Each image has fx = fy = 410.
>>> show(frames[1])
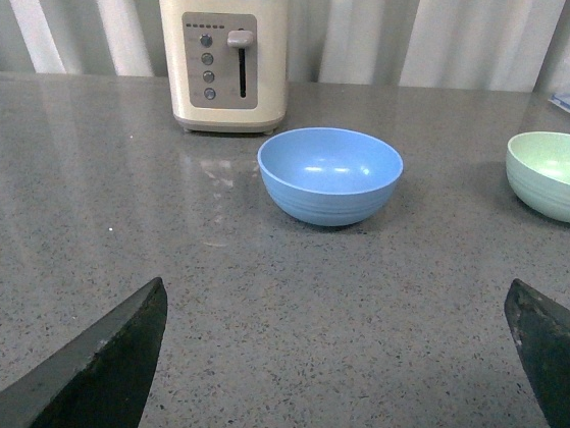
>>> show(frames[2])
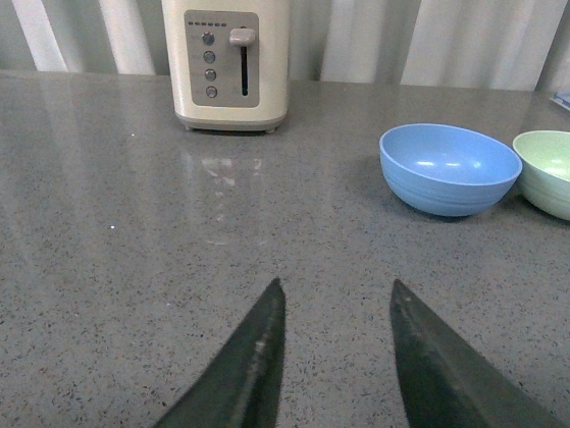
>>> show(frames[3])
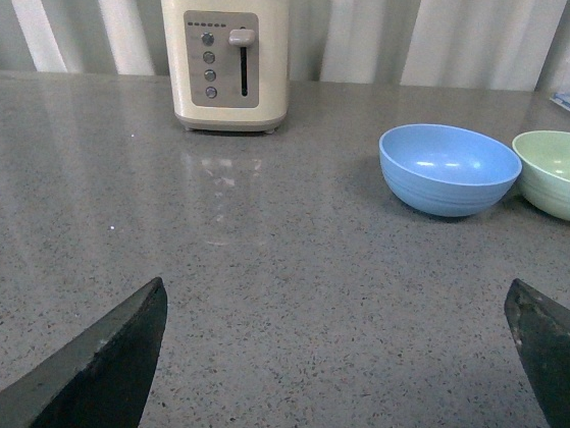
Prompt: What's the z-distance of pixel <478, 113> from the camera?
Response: roughly 65.9 centimetres

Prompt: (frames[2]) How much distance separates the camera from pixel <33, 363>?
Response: roughly 25.1 centimetres

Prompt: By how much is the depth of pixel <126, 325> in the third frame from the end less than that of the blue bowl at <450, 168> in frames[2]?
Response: 36.3 centimetres

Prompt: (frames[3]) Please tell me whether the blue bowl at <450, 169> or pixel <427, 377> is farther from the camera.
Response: the blue bowl at <450, 169>

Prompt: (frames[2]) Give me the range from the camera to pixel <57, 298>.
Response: roughly 29.5 centimetres

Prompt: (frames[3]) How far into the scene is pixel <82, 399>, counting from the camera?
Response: roughly 6.8 centimetres

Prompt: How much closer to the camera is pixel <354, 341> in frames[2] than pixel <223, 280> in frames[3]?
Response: 4.6 centimetres

